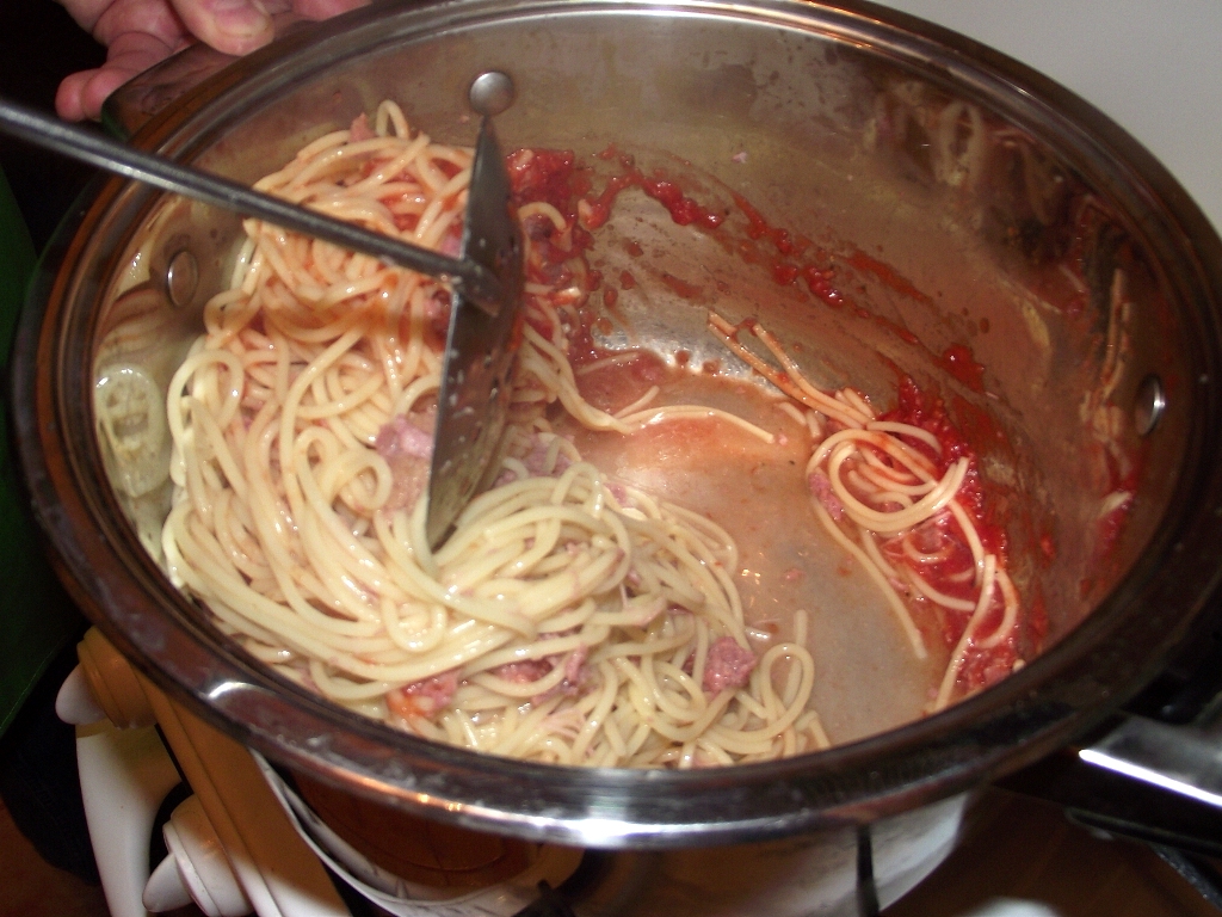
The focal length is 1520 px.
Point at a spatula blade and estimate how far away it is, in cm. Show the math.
Pixel: (476, 345)
Endpoints: (437, 547), (492, 121)
Size in the image = √((492 − 437)² + (547 − 121)²) = 430 px
Actual size ≈ 11.4 cm
Distance = focal length × actual size / size in the image = 1520 × 11.4 / 430 = 40.3 cm
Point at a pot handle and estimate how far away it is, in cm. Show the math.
Pixel: (174, 81)
Endpoints: (102, 119), (297, 14)
Size in the image = √((297 − 102)² + (119 − 14)²) = 221 px
Actual size ≈ 6.4 cm
Distance = focal length × actual size / size in the image = 1520 × 6.4 / 221 = 44.0 cm
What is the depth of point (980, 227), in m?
0.458
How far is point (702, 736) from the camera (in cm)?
44.4
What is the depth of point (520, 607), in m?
0.421
